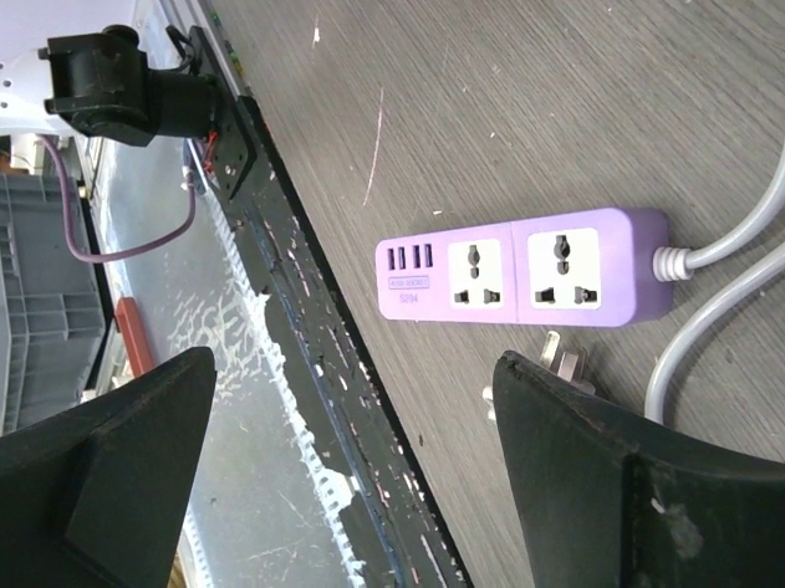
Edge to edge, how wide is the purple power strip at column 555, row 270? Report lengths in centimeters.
4.7 centimeters

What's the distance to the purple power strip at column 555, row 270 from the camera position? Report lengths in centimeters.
23.3 centimeters

